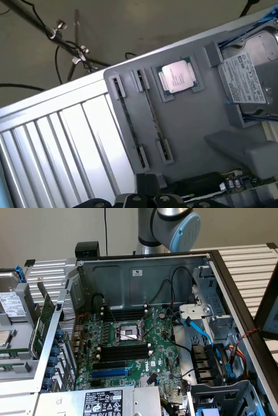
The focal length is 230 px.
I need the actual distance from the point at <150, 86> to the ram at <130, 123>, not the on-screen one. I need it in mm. 63 mm
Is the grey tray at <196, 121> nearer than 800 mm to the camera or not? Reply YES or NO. YES
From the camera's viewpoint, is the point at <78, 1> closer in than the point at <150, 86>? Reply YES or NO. NO
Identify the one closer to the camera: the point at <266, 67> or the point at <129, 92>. The point at <266, 67>
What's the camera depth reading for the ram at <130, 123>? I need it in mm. 336 mm
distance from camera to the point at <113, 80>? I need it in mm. 318 mm
